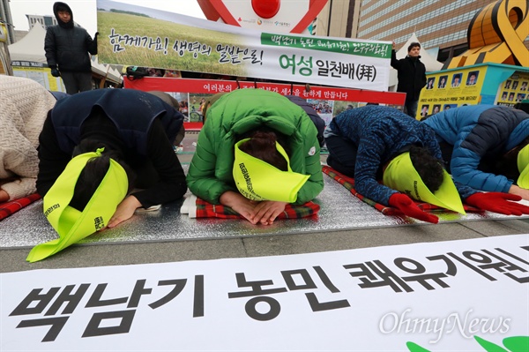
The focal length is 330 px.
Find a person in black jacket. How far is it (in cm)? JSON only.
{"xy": [121, 141], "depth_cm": 134.2}
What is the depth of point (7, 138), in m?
1.35
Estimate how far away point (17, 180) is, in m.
1.52
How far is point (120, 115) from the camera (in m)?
1.32
